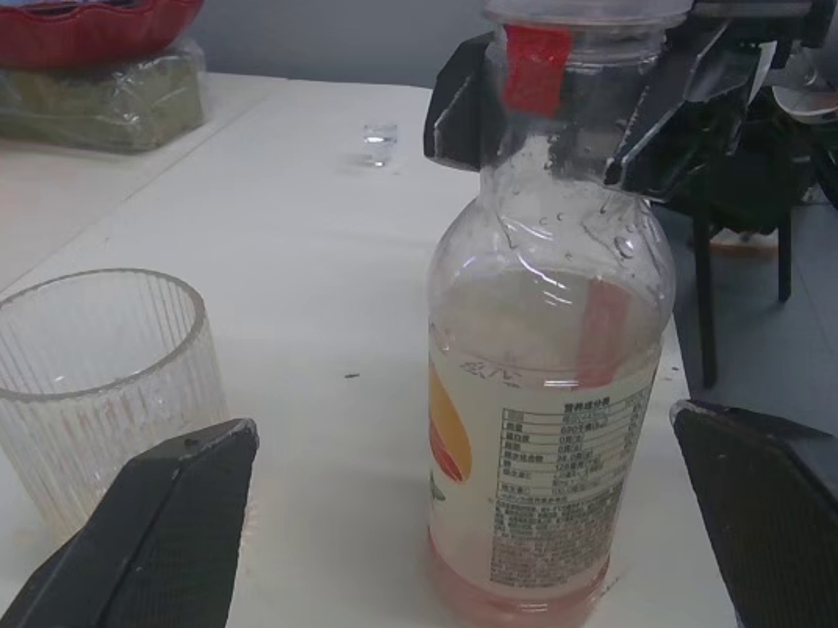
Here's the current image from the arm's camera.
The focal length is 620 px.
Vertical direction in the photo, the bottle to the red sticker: up.
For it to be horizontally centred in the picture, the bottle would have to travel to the left.
